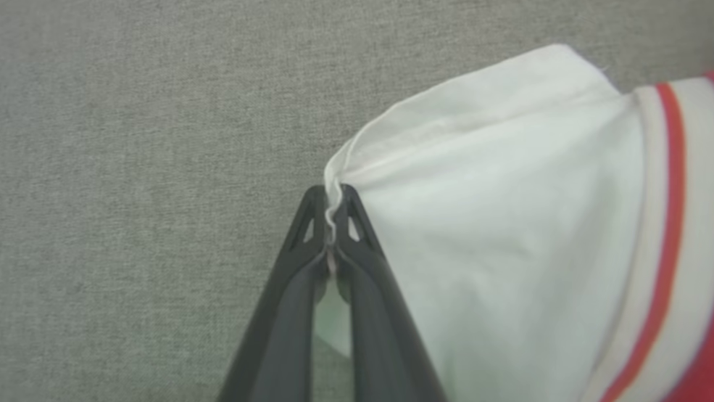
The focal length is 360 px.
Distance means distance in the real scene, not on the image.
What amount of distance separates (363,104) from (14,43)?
0.200 metres

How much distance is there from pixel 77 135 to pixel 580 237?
0.653ft

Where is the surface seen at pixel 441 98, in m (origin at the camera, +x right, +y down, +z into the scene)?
(0.030, -0.036, 0.126)

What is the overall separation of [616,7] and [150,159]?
0.187 meters

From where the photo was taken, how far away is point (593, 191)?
0.116 m

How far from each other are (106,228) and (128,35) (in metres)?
0.093

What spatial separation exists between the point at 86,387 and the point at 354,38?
0.544ft

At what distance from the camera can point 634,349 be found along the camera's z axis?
0.367 feet

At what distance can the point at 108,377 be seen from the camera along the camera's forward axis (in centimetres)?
12.1

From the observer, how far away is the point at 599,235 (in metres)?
0.115

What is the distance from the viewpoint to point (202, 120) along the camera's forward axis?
13.6cm

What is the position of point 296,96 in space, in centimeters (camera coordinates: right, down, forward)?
(-2.3, -4.1, 13.4)

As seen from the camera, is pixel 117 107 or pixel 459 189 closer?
pixel 459 189

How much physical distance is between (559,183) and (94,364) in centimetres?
17.3

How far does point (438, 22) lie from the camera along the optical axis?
5.31 inches

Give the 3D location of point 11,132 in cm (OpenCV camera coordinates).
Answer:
(-16.8, -3.3, 14.9)

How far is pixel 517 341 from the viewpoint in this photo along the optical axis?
0.113m

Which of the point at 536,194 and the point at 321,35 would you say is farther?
the point at 321,35

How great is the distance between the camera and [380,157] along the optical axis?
123 mm

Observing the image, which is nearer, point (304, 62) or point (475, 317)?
point (475, 317)

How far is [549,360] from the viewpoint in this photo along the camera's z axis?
112mm
